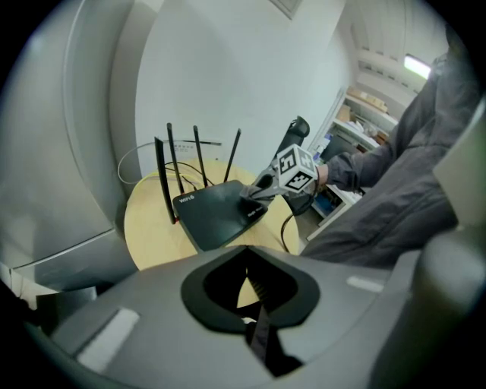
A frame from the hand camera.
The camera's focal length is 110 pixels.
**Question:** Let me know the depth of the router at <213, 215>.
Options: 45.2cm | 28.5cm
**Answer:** 28.5cm

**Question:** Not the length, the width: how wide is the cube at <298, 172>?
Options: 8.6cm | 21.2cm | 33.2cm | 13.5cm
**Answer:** 8.6cm

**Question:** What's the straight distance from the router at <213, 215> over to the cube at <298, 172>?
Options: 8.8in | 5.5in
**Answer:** 8.8in

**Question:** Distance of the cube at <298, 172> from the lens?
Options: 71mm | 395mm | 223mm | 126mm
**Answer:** 223mm

